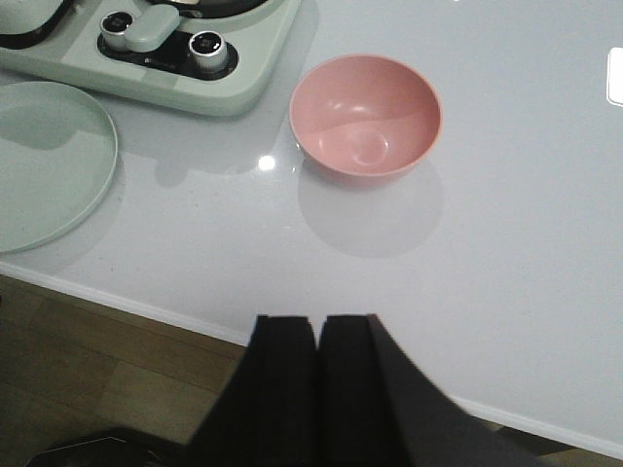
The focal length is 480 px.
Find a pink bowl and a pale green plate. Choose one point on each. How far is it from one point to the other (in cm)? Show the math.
Pink bowl: at (366, 114), depth ≈ 47.2 cm
Pale green plate: at (56, 131), depth ≈ 46.9 cm
Gap in the image plane ≈ 30.2 cm
Depth gap = 47.2 − 46.9 = 0.3 cm
Distance = √(gap in the image plane² + depth gap²) = √(30.2² + 0.3²) = 30.2 cm
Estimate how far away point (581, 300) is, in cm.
40.6
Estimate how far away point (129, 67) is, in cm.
43.6
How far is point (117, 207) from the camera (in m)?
0.44
